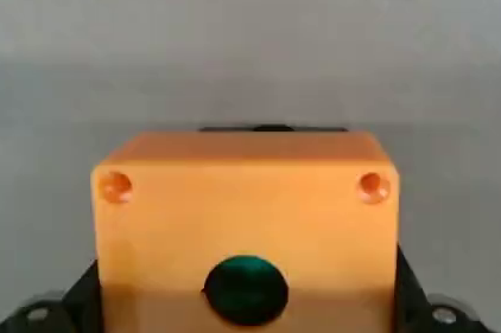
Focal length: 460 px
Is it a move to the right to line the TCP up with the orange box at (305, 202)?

yes

